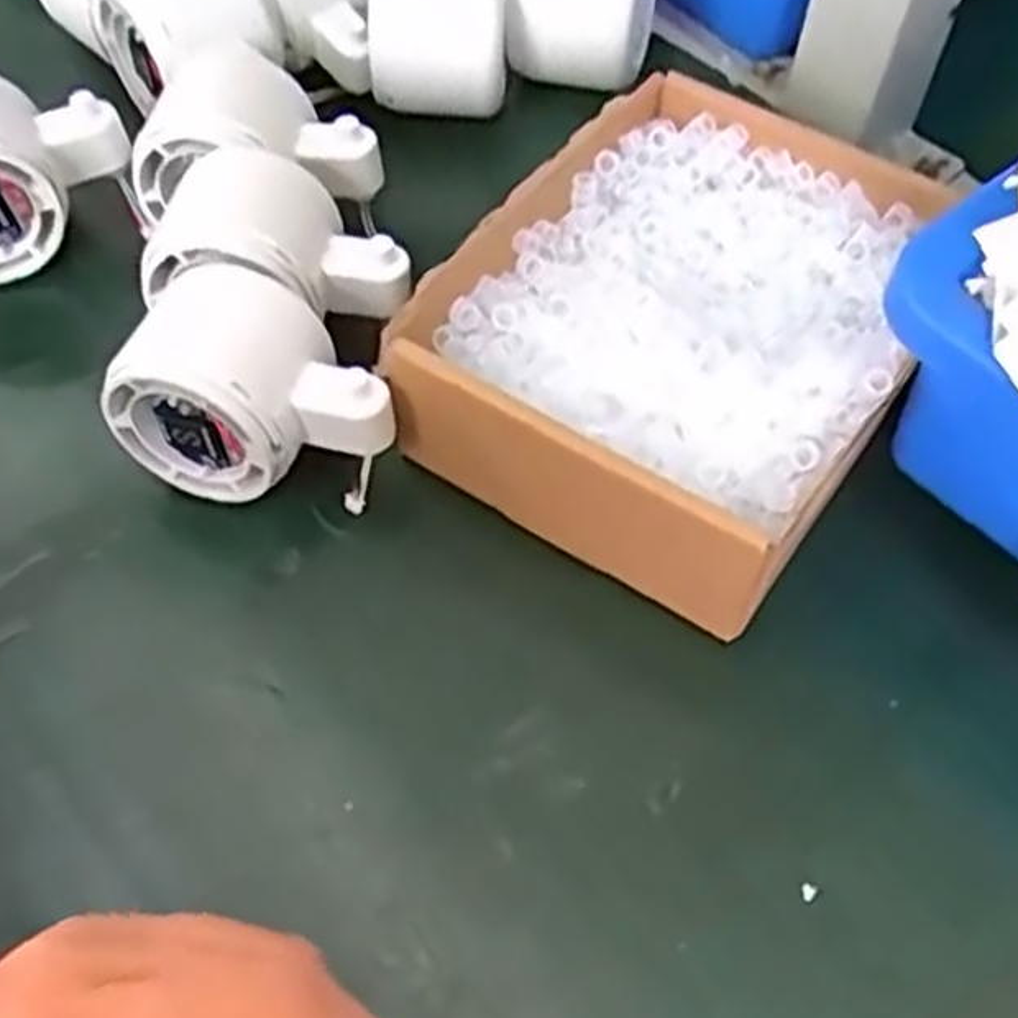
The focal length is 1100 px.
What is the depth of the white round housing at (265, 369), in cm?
34.4
